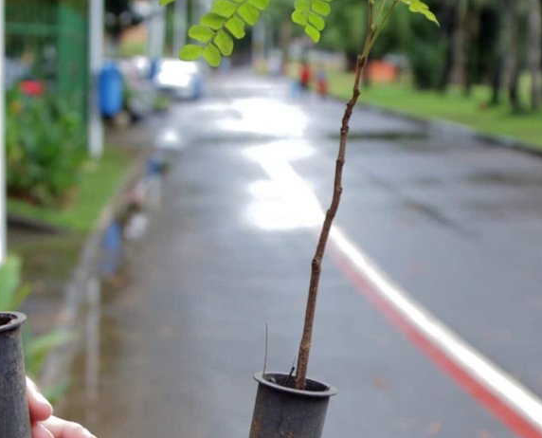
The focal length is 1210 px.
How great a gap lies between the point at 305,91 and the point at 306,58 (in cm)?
980

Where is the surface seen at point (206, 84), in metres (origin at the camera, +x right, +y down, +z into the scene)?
(-3.19, -6.57, 59.29)

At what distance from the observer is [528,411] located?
596 centimetres

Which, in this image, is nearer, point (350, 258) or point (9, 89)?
point (350, 258)

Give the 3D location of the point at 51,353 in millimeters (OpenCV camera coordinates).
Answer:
(-1234, 756, 6732)

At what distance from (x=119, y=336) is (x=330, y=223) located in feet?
20.9

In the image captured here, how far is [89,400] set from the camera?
5933 mm

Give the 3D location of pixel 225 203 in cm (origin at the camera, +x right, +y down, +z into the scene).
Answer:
(-54, -18, 1428)

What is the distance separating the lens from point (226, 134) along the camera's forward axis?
2682 cm

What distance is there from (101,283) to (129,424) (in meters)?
3.60

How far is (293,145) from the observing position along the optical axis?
23.2 metres

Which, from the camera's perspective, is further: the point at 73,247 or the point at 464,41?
the point at 464,41

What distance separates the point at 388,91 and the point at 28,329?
46.3 meters

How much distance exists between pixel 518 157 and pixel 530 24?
8.61 metres

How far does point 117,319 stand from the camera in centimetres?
784

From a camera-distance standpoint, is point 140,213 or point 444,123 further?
point 444,123

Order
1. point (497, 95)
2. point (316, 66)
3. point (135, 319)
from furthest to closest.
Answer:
point (316, 66)
point (497, 95)
point (135, 319)

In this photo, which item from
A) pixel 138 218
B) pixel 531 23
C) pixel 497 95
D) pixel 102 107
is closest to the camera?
pixel 138 218

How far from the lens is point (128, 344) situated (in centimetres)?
716

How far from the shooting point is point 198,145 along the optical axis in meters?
23.7

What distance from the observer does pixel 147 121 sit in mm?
31287

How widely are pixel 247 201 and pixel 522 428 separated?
8944 millimetres

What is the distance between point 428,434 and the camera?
18.4 ft
